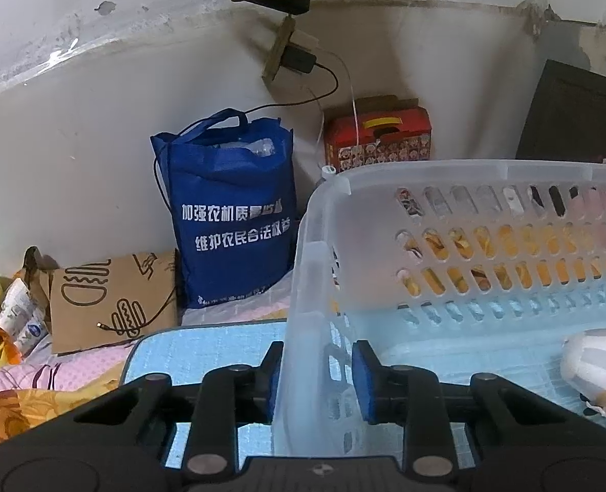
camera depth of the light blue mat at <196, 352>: 27.9cm
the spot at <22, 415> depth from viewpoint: 49.3cm
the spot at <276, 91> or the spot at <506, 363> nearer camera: the spot at <506, 363>
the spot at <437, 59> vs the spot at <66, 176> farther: the spot at <437, 59>
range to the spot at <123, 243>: 80.3cm
